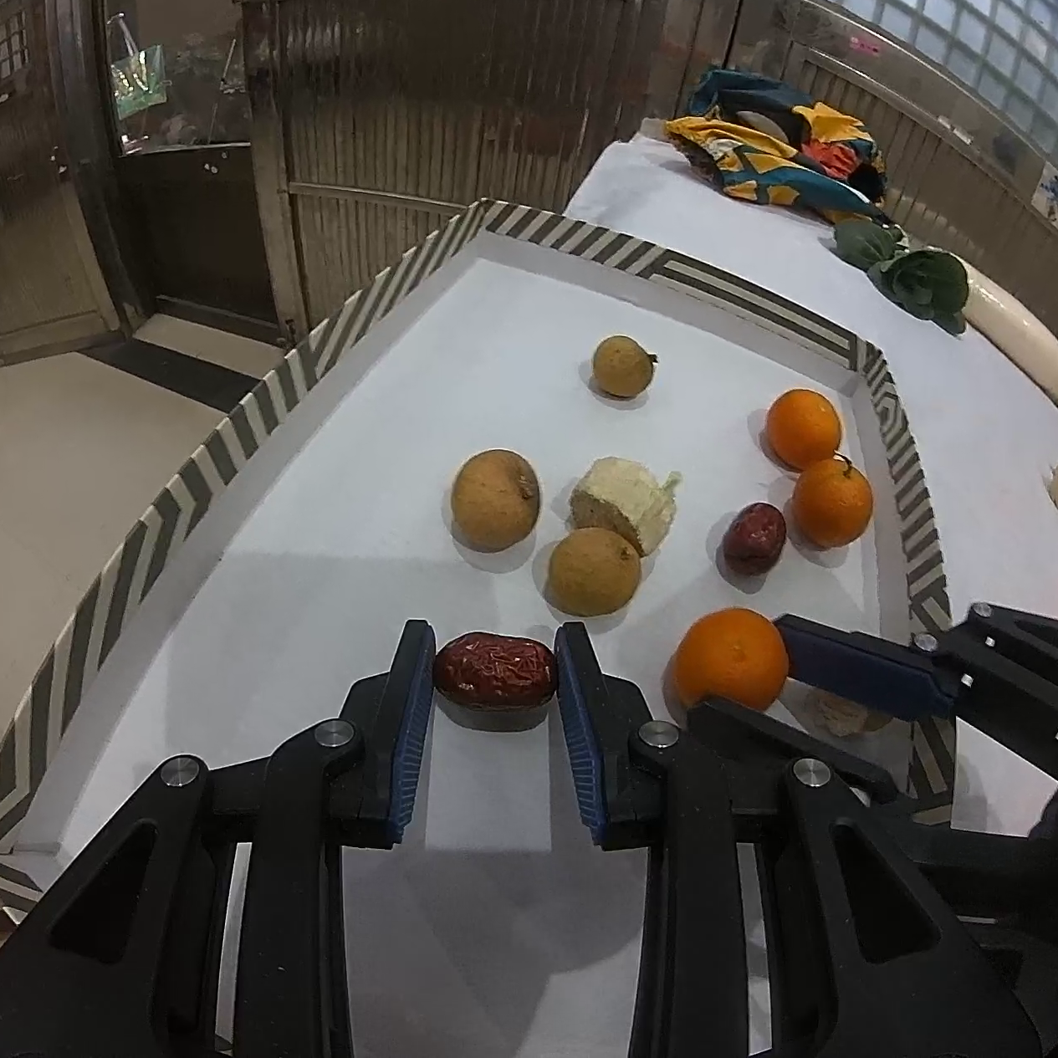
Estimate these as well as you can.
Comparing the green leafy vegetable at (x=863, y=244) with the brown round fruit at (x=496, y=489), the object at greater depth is the green leafy vegetable.
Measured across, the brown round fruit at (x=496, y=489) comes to 24 mm.
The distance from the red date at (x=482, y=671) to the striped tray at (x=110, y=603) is 93 mm.
